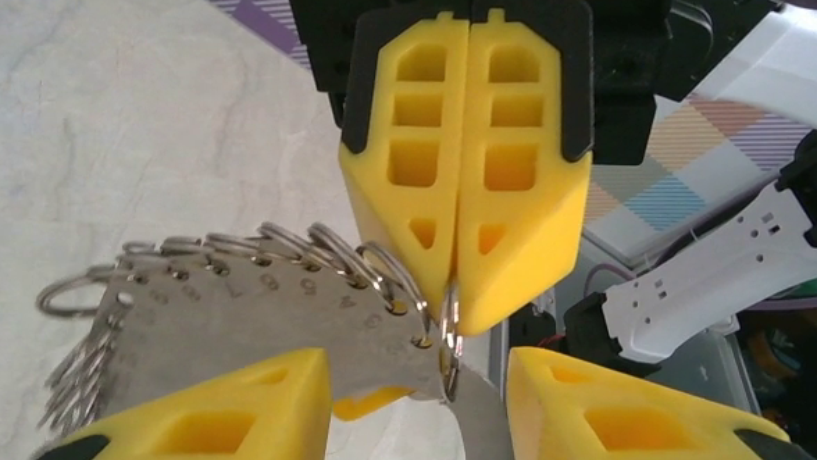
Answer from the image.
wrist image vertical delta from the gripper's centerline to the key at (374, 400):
2 cm down.
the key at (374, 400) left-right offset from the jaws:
1 cm to the left.
